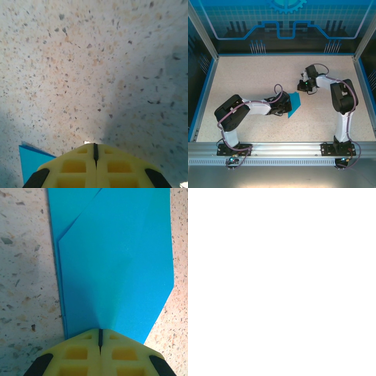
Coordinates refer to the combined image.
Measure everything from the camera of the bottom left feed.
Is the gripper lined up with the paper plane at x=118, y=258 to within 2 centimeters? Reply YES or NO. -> NO.
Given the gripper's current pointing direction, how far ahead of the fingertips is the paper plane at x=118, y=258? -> Roughly 0.032 meters.
